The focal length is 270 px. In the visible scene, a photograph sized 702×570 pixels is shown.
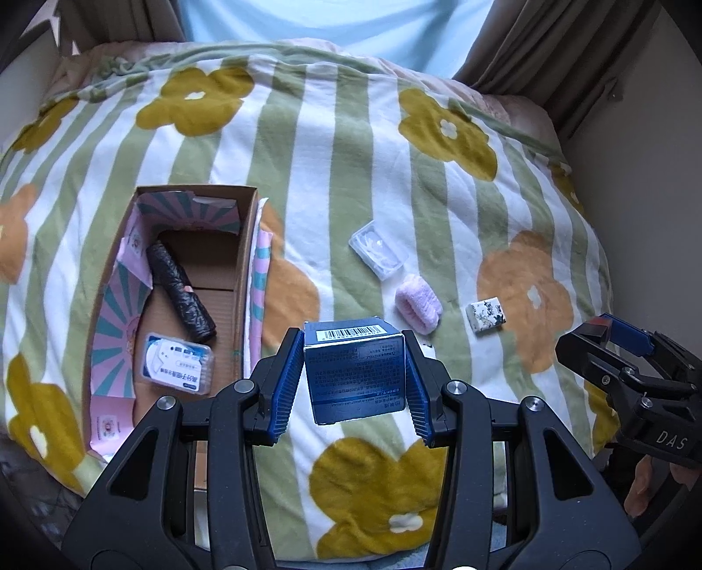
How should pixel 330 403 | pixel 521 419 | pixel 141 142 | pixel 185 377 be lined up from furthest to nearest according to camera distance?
pixel 141 142 > pixel 185 377 > pixel 330 403 > pixel 521 419

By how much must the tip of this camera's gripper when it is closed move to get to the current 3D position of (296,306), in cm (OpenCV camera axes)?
(-6.5, -0.2, 20.2)

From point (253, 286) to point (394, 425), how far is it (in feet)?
0.82

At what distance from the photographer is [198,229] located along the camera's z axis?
339 mm

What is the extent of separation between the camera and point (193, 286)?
0.32 meters

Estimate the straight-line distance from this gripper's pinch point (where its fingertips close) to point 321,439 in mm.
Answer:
202

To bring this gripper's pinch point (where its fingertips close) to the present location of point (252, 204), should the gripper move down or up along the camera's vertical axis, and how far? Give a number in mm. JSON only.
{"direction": "up", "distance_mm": 123}

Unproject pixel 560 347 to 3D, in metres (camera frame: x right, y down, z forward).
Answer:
(0.194, 0.061, 0.185)

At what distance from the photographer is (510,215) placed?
1.497 feet

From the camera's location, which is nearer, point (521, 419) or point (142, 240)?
point (521, 419)

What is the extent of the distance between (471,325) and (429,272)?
0.11 meters

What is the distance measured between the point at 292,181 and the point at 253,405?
14.74 inches

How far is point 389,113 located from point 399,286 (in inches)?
15.19

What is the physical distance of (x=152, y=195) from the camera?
0.27 metres

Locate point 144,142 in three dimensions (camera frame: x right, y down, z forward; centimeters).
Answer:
(-37.4, -25.2, 33.7)

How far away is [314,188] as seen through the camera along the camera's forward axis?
39.7 cm

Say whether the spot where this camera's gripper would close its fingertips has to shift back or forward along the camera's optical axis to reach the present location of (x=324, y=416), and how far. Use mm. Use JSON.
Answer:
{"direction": "back", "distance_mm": 26}

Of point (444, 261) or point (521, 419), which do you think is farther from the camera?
point (444, 261)

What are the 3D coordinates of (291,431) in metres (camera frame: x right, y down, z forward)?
(-0.063, 0.168, 0.262)

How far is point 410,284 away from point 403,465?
246mm

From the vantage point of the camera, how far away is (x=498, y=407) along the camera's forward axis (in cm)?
7.2

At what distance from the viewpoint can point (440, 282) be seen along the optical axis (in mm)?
395

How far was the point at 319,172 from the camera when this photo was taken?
407mm

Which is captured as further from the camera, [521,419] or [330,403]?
[330,403]

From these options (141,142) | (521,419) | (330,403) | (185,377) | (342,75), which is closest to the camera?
(521,419)

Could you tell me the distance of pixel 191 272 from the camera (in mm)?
324

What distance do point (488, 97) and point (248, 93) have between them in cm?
82.4
